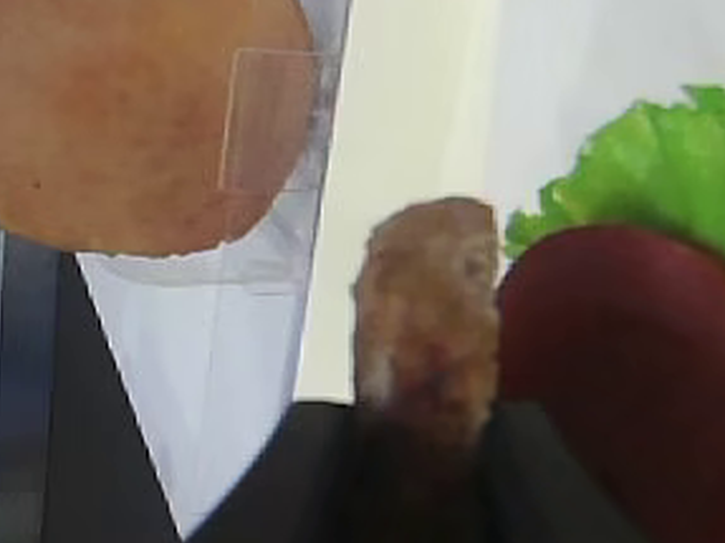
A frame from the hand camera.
How far is the patty at pixel (430, 314) from where the picture was taken? A rough figure will do.
=> Close to 4 inches.
So how far away from us is the tomato slice at pixel (706, 450) in this picture? A rough figure will do.
=> About 6 inches.
Say whether point (675, 1) is located less than 10 inches from the camera that shot this.
=> yes
Next: point (529, 51) or point (173, 162), which is closer to the camera?
=> Closer: point (529, 51)
Between the patty at pixel (430, 314) and the tomato slice at pixel (706, 450), what's the distance? A rough figure will do.
=> Roughly 2 inches in a straight line.
Estimate how far from the lens point (433, 64) is. A rough figure will do.
=> It's about 10 inches away.
